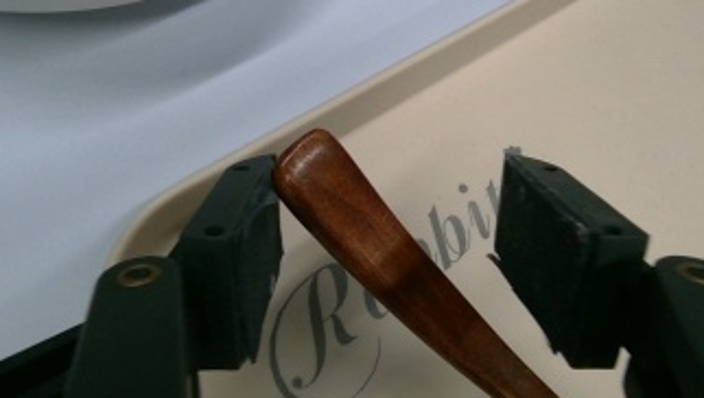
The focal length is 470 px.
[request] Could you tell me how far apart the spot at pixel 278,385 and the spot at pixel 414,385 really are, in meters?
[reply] About 0.035 m.
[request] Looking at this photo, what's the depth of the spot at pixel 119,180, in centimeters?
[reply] About 12.8 cm.
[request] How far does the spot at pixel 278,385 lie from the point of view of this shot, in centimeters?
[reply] About 11.7 cm.
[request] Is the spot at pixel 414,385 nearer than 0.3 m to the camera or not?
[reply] Yes.
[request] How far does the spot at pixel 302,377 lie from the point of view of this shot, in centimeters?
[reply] About 11.9 cm.
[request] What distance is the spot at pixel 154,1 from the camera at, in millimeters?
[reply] About 146 mm.
